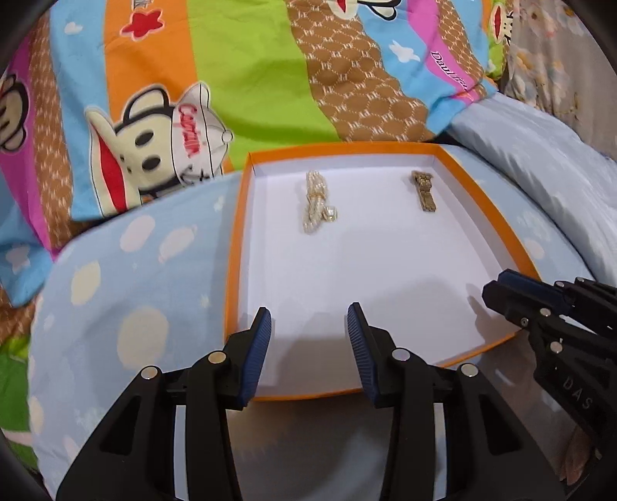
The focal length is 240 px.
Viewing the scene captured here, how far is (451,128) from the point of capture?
28.9cm

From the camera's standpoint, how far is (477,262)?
0.15 m

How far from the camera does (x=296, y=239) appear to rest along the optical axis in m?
0.18

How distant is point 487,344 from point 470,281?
0.05 metres

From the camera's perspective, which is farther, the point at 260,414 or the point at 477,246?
the point at 477,246

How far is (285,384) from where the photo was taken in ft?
0.37

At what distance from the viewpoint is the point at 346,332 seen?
0.430ft

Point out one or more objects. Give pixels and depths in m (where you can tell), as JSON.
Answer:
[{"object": "bright cartoon-print quilt", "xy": [251, 76], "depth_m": 0.243}, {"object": "orange box", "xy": [346, 148], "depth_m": 0.223}, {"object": "pearl necklace", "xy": [316, 203]}, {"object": "gold watch", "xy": [423, 191], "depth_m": 0.203}]

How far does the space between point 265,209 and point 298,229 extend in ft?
0.13

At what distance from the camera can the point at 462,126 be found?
0.27 m

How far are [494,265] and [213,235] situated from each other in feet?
0.77

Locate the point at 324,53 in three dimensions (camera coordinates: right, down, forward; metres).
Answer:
(0.024, -0.287, 0.257)

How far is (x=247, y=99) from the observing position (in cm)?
25.5

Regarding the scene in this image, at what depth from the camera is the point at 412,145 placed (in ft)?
0.73

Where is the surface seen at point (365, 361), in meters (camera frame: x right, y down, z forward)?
(0.022, 0.043, 0.082)

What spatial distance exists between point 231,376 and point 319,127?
290mm

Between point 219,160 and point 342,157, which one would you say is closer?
point 342,157

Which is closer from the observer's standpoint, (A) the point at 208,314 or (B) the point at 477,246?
(A) the point at 208,314
